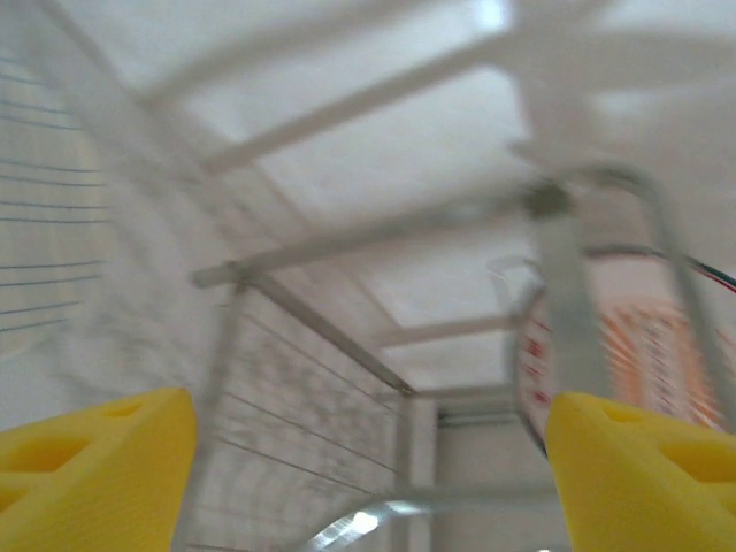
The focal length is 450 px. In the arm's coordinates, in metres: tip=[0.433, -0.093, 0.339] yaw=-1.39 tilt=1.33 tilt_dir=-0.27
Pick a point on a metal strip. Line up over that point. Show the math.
Metal strip: at (573, 319)
Spot straight below the gripper: left of the picture
Error right in the picture ≈ 0.181 m
Error up in the picture ≈ 0.092 m
Picture right, in the arm's axes = (cos(yaw), sin(yaw)) = (cos(-1.39), sin(-1.39)) = (0.180, -0.984)
Picture up, in the arm's axes = (-sin(yaw), cos(yaw)) = (0.984, 0.180)
Move = error right × picture right + error up × picture up = 0.181 × (0.180, -0.984) + 0.092 × (0.984, 0.180) = (0.123, -0.162) m
New position = tip + move = (0.433, -0.093) + (0.123, -0.162) = (0.556, -0.255) m
Length of the move = √(0.123² + (-0.162)²) = 0.203 m
Lined up to begin with (within 0.02 m)? 0.203 ≥ 0.02, so no
